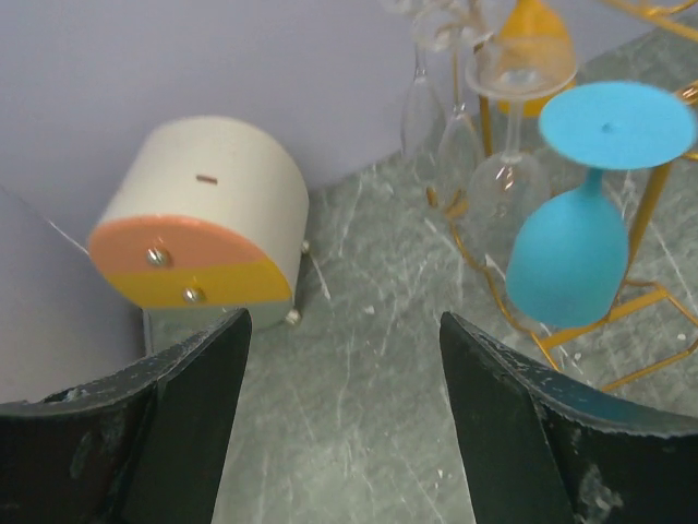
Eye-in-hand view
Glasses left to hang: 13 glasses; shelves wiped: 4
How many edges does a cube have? Twelve edges
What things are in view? A gold wire rack holding upside-down glasses, a blue goblet and a yellow one, a rounded white box with an orange and yellow front, and two dark gripper fingers.
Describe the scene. A gripper with two dark fingers is over a grey marbled surface beside plain pale walls. A rounded white box with an orange and yellow front sits near the corner. Across from it, a gold wire rack holds clear glasses and colored goblets upside down.
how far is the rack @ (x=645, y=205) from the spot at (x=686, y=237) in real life 312 mm
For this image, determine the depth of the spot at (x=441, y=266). 602 mm
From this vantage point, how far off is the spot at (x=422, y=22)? 341 mm
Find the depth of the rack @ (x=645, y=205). 307 mm
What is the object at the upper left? It is a rounded white box with an orange and yellow front and small round metallic knobs.
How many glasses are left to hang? There are 13 glasses left to hang.
